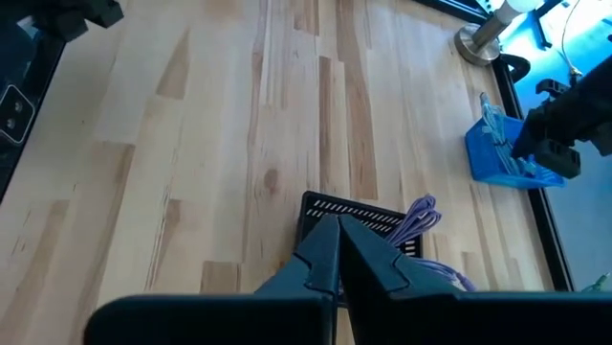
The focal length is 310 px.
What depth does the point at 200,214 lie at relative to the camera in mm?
345

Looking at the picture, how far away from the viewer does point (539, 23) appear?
2846mm

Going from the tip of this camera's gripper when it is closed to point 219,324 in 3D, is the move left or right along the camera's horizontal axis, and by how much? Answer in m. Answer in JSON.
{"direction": "left", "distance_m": 0.021}

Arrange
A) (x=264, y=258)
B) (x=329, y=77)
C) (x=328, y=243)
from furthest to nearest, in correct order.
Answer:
(x=329, y=77) > (x=264, y=258) > (x=328, y=243)

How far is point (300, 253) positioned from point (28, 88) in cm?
38.3

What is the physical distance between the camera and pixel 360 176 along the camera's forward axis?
0.441 metres

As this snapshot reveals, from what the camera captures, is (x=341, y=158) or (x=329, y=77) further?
(x=329, y=77)

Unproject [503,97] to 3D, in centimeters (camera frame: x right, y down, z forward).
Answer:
(39.8, -15.7, 63.8)

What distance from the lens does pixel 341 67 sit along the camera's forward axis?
505 mm

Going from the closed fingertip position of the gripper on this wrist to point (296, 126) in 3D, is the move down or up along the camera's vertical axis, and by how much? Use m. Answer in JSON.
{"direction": "up", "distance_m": 0.082}

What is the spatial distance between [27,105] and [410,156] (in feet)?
1.563

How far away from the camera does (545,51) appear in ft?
8.900

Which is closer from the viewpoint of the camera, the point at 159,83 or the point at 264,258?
the point at 264,258

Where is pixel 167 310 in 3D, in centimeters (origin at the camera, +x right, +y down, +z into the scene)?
(-1.6, 1.5, 3.4)

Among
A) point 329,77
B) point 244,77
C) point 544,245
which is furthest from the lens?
point 544,245

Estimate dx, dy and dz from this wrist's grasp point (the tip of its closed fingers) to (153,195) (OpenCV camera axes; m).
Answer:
(-0.183, 0.006, 0.225)

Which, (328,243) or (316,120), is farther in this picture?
(316,120)

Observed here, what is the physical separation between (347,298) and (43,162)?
35.8 centimetres

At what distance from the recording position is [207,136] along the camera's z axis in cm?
38.0

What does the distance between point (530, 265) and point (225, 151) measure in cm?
51.0

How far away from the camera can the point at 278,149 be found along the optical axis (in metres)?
0.409

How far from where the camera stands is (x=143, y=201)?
1.077ft

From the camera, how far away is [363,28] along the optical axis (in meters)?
0.560

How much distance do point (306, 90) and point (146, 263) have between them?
1.002ft

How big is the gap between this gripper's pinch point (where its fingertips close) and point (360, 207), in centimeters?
25.7

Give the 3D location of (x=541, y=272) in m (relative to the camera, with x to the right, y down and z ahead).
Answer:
(0.378, 0.164, 0.504)

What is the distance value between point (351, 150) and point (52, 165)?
0.351 metres
